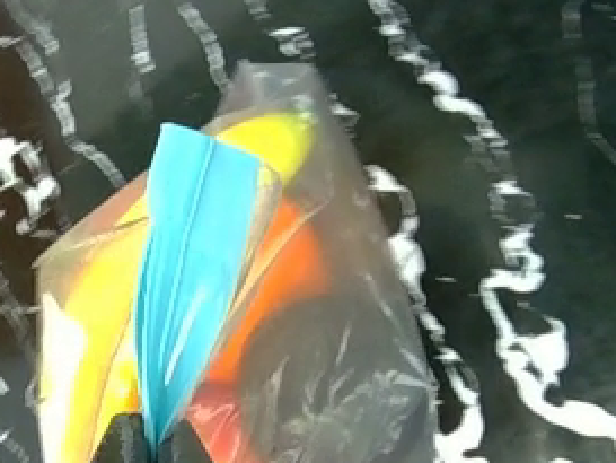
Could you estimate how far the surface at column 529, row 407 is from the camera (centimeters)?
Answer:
33.5 centimeters
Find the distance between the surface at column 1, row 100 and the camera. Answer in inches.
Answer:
16.3 inches
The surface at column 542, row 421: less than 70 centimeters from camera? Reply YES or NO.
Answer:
YES
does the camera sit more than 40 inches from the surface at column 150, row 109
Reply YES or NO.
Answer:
NO
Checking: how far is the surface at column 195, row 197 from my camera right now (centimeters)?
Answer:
15.0 centimeters
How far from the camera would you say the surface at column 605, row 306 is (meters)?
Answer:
0.322 meters
